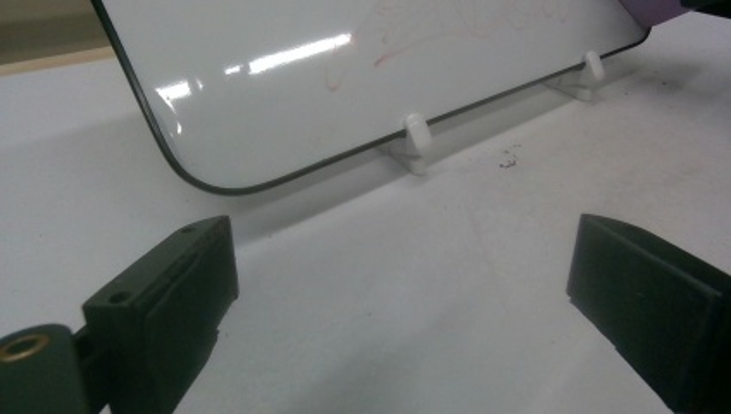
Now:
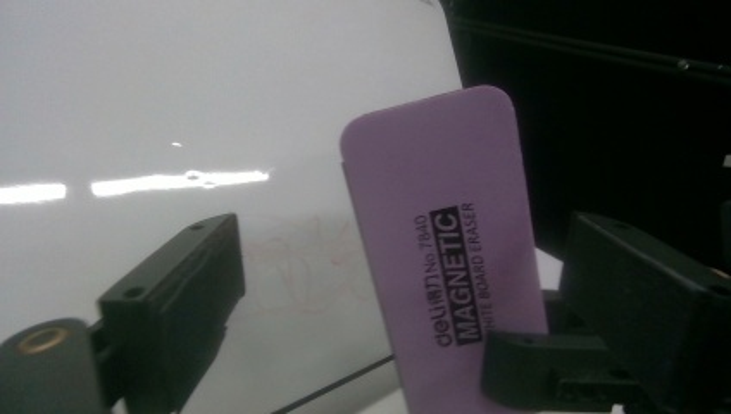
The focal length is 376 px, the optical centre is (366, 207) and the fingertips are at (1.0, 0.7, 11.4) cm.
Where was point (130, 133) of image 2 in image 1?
out of view
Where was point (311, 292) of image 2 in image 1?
[478, 20]
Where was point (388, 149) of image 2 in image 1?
out of view
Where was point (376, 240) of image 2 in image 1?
out of view
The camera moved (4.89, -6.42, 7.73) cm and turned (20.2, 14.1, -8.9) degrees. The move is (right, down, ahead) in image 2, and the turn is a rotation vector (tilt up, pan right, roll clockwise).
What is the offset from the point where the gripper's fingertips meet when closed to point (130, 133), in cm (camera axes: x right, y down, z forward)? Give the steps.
Same point in image 1: out of view, so can't triangulate
Depth by eye ~ 15.4 cm
Right of the camera = (x - centre x) * depth / focal length = (130 - 366) * 15.4 / 376 = -9.7 cm
Down from the camera = (y - centre y) * depth / focal length = (133 - 207) * 15.4 / 376 = -3.0 cm
From the fingertips = (right, down, depth) - fingertips = (-9.7, -3.0, 15.4) - (1.0, 0.7, 11.4) = (-10.7, -3.7, 4.0) cm
Between the fingers? no
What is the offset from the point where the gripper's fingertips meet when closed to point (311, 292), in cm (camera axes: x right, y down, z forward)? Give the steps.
Same point in image 1: (478, 20)
Lens distortion: small
With the camera's turn undone = (478, 20) rotated by (-20.2, -14.1, 8.9) degrees = (390, 180)
Disparity in y = 180 - 292 = -112 px
Pixels from centre = 180 - 207 = -27 px
Depth = (focal length * move down - pixels from centre * move ahead) / disparity = (376 * (-6.42) - (-27) * 7.73) / (-112) = (-2413.92 - (-208.71)) / (-112) = -2205.21 / (-112) = 19.7 cm
Right of the camera = (x - centre x) * depth / focal length = (311 - 366) * 19.7 / 376 = -2.9 cm
Down from the camera = (y - centre y) * depth / focal length = (292 - 207) * 19.7 / 376 = 4.5 cm
From the fingertips = (right, down, depth) - fingertips = (-2.9, 4.5, 19.7) - (1.0, 0.7, 11.4) = (-3.9, 3.8, 8.3) cm
Between the fingers? no
